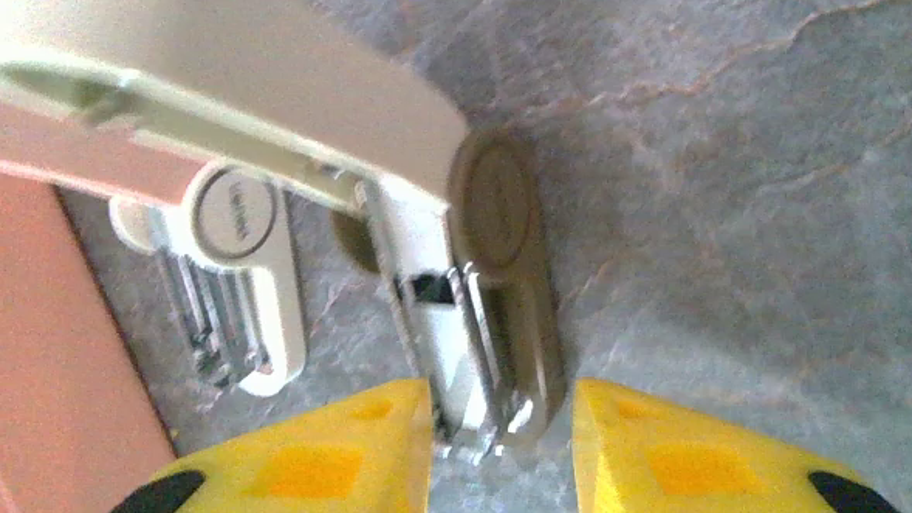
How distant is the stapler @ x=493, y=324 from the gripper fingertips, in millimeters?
About 16 millimetres
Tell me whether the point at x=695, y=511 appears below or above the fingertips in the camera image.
Below
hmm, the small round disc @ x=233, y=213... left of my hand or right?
Left
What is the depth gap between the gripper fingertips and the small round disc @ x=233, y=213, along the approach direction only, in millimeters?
About 44 millimetres
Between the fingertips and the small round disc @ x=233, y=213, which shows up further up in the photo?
The small round disc @ x=233, y=213
